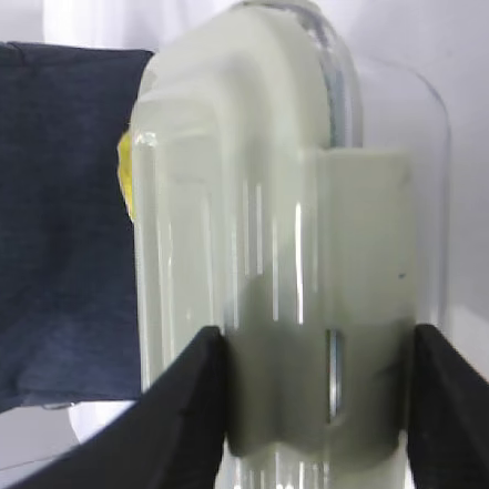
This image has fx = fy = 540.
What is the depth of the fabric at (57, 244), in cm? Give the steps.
Real span ≈ 21.5 cm
Opposite edges: (57, 47), (57, 401)
Apparent span = 401 - 47 = 354 px
Depth = focal length × real span / apparent span = 540 × 21.5 / 354 = 32.8 cm
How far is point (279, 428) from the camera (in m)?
0.101
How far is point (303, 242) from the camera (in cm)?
9.1
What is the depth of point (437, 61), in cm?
15.1
